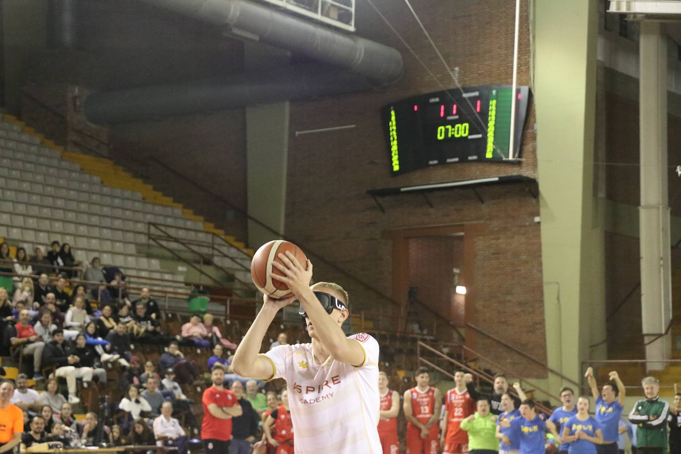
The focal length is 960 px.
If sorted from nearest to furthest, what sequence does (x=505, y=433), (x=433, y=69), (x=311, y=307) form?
(x=311, y=307) → (x=505, y=433) → (x=433, y=69)

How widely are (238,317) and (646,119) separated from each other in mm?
9447

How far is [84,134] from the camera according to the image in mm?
25578

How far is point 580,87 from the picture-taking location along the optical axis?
20453mm

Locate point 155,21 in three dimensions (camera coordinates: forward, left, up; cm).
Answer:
(2586, 496, 552)

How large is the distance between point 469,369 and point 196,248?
24.5 feet

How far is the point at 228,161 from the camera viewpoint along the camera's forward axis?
2538cm

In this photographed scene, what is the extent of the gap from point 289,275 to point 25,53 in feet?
78.4

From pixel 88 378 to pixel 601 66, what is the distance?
44.8 feet

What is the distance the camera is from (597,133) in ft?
71.5

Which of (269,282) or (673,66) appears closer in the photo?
(269,282)

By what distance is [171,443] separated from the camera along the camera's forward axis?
13453mm

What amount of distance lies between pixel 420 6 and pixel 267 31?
494 cm

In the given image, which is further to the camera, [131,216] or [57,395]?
[131,216]

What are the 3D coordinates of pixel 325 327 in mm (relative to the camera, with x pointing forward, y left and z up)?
(3996, 63, -417)

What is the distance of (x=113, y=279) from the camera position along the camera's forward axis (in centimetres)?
1861

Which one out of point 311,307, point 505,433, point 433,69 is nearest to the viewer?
point 311,307

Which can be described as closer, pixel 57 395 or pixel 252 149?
pixel 57 395

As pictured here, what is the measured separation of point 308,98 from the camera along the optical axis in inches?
949

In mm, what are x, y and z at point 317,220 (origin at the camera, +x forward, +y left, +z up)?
(24141, 566, 168)

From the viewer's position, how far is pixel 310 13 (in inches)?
772

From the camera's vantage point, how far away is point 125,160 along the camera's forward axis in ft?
86.3

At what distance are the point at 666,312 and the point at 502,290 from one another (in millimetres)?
3483
